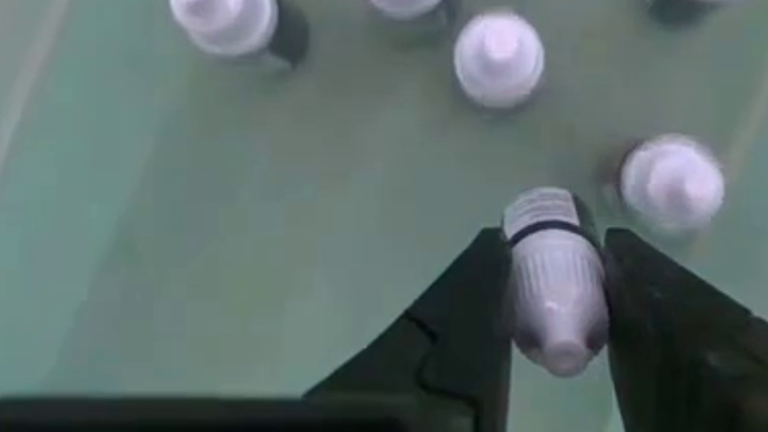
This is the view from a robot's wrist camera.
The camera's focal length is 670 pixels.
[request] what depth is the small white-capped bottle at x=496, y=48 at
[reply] 12.4 cm
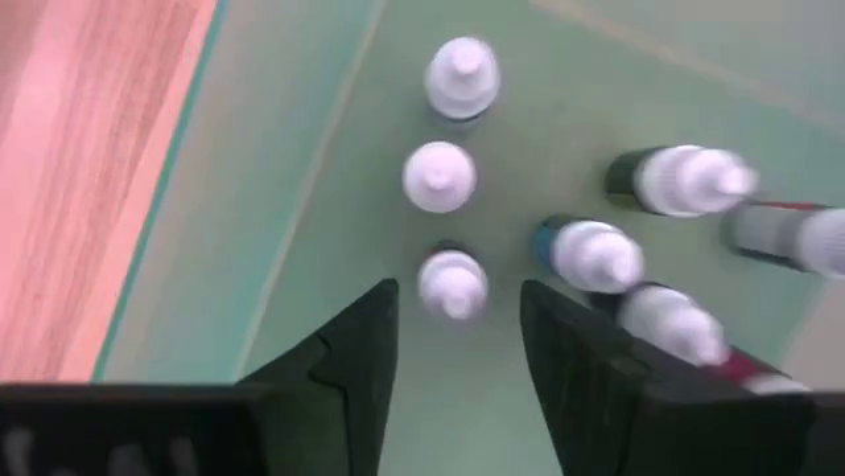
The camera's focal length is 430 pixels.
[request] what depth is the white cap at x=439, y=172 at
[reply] 10.0 cm
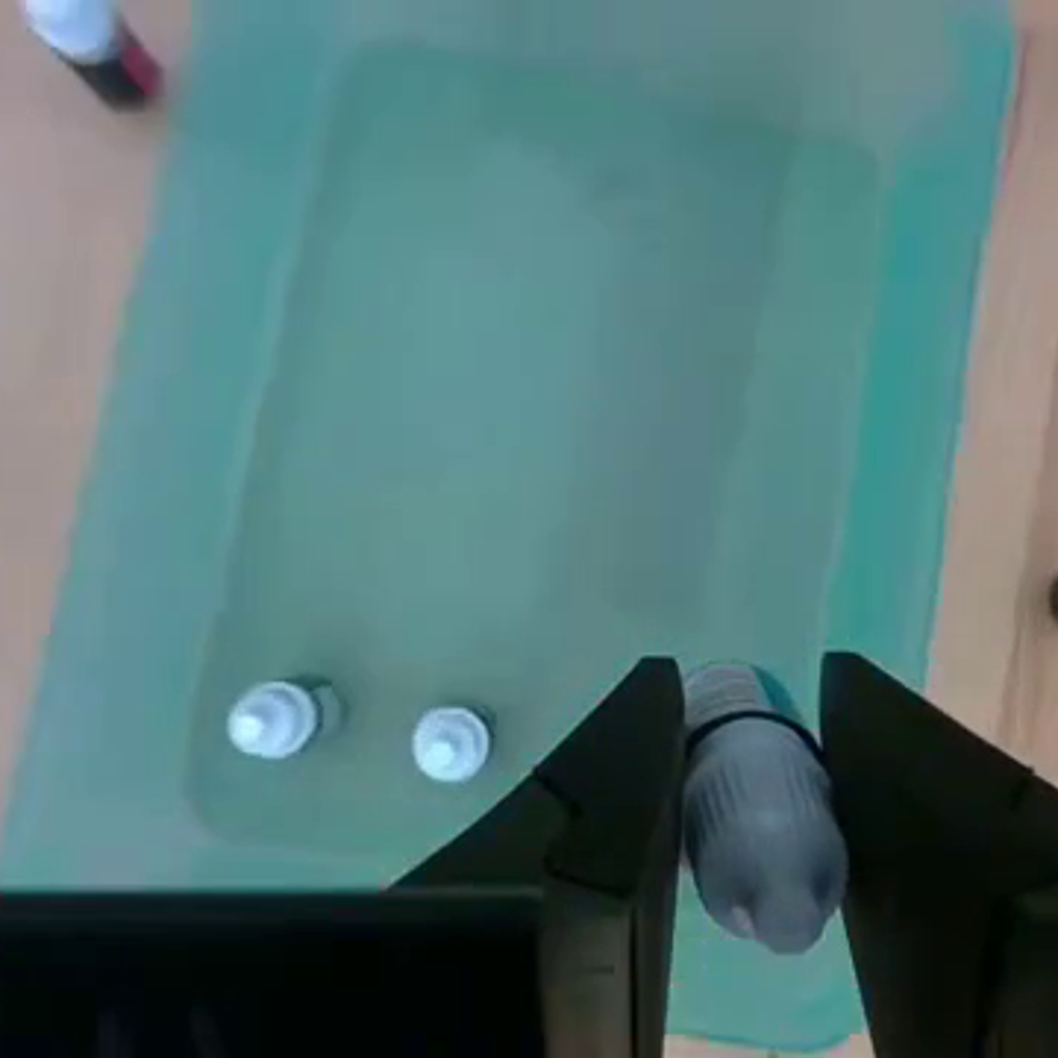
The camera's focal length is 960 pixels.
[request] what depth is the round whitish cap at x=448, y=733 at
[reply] 22.1 cm
